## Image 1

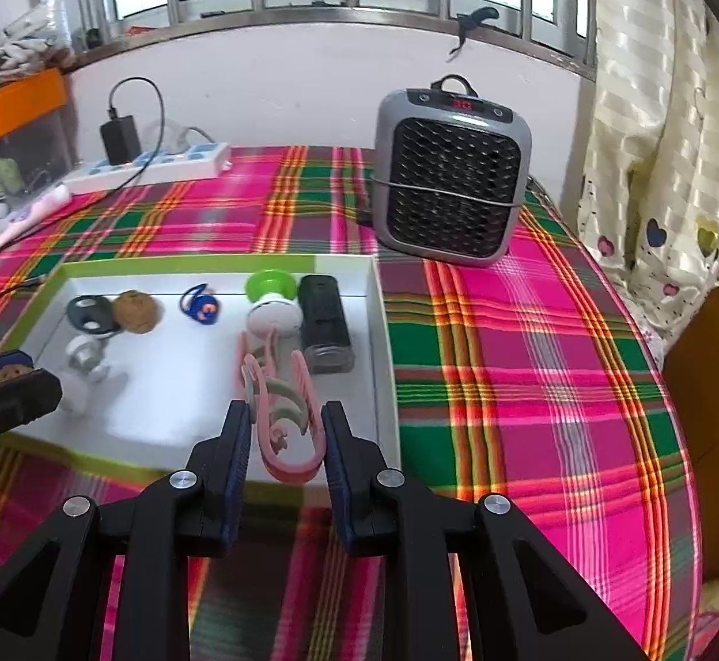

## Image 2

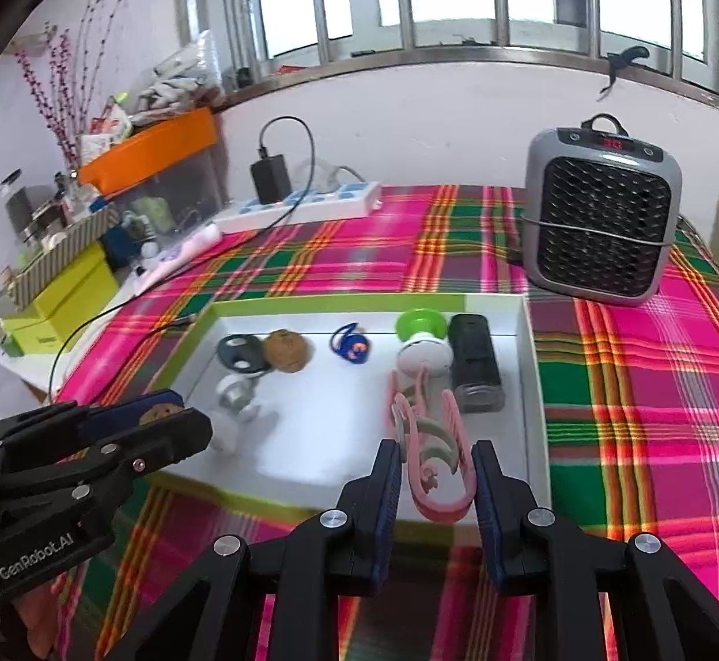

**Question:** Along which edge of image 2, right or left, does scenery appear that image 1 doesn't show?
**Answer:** Left

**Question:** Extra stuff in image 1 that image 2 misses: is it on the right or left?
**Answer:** Right

